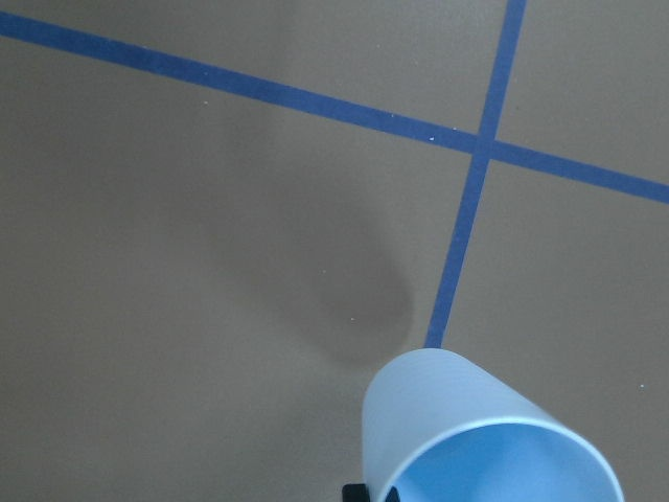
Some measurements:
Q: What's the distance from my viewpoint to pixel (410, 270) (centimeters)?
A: 25.9 centimetres
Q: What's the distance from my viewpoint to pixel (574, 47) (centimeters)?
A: 25.4 centimetres
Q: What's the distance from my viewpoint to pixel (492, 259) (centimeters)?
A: 26.6 centimetres
